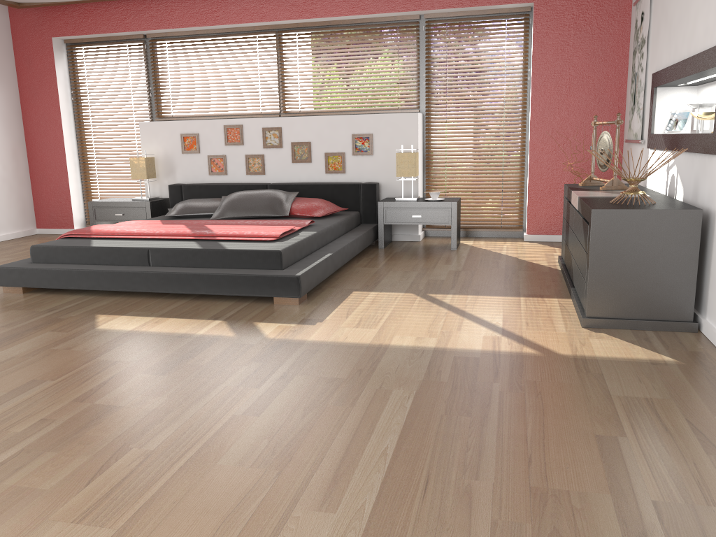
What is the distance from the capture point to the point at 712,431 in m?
2.05

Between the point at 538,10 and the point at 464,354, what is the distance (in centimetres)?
383

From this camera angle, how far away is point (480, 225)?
239 inches

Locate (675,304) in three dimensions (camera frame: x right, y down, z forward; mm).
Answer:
(1568, 178, 3067)

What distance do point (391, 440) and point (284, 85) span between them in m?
4.93

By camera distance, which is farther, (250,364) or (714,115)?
(714,115)

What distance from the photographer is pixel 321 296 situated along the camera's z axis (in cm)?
393

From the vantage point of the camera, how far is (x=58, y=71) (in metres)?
6.65

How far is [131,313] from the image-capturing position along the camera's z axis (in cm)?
365

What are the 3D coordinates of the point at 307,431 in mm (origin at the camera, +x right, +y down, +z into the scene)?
(-173, 556, 2112)

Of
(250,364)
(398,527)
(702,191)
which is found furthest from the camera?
(702,191)

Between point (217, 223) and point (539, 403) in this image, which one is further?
point (217, 223)

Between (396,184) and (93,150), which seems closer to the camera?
(396,184)

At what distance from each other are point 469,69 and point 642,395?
4.18 meters

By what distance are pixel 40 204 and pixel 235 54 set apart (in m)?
2.83

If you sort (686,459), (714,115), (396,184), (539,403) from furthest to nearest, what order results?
(396,184) → (714,115) → (539,403) → (686,459)

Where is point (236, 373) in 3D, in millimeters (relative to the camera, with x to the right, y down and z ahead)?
(-520, 451, 2658)

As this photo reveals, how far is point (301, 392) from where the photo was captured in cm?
244

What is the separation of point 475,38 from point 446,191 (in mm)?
1431

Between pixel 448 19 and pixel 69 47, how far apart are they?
410 cm

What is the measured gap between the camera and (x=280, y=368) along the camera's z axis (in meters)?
2.70

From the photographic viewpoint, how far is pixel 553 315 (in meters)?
3.40

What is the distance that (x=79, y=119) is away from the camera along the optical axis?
687 cm
